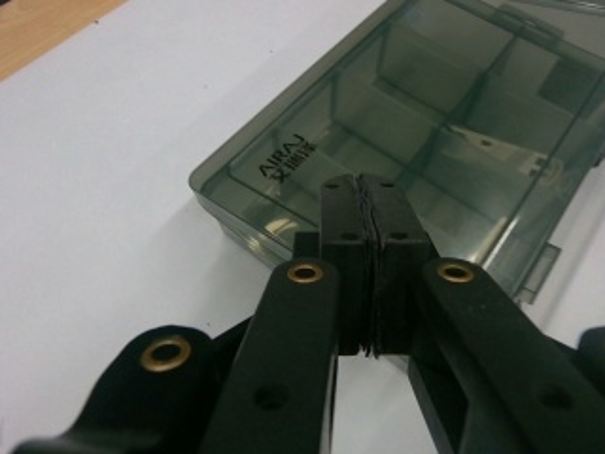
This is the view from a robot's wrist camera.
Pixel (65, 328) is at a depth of 19.8 centimeters.
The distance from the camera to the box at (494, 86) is 21.1 centimeters.
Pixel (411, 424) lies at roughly 17.4 centimeters from the camera.
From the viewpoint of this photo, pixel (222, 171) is 18.1 centimeters away.
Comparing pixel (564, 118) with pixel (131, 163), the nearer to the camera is pixel (564, 118).
